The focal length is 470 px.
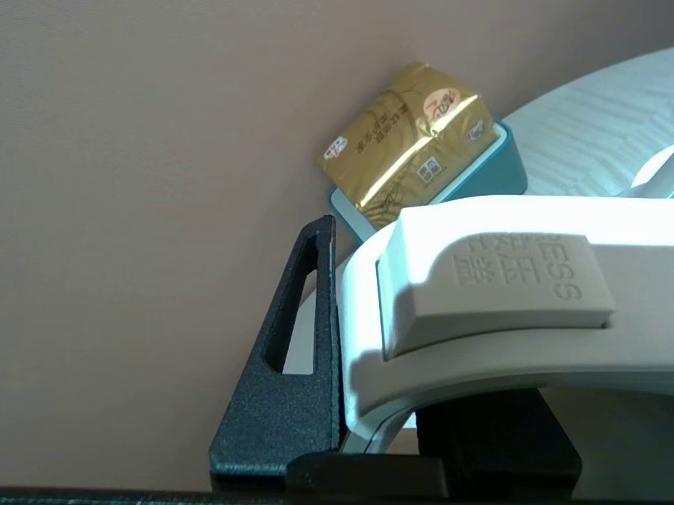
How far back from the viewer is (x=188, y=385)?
60.5 cm

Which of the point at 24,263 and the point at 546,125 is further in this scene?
the point at 546,125

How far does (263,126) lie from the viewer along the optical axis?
0.432 meters

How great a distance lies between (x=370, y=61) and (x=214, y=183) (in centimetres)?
18.9

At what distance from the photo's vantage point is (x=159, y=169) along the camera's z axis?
1.329 feet

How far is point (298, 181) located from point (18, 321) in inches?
11.63

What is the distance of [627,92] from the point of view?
1.691ft

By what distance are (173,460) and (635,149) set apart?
0.725 metres

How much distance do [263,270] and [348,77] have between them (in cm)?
23.4

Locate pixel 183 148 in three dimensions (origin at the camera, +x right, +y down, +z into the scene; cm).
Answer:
(-13.3, -9.0, 40.4)

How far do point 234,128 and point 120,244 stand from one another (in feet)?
0.491

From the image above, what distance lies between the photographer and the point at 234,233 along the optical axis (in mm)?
492

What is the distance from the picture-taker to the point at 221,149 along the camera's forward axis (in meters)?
0.424

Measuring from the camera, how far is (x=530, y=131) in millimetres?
555

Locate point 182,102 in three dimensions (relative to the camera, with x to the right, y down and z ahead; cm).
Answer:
(-12.5, -12.2, 38.0)

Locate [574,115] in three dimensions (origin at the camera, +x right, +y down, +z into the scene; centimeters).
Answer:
(26.9, -15.6, 53.3)

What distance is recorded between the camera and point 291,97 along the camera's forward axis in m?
0.429

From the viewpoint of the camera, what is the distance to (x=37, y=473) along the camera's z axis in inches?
22.17

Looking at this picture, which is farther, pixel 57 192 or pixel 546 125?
pixel 546 125

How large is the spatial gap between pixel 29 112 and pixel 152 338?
0.275 meters
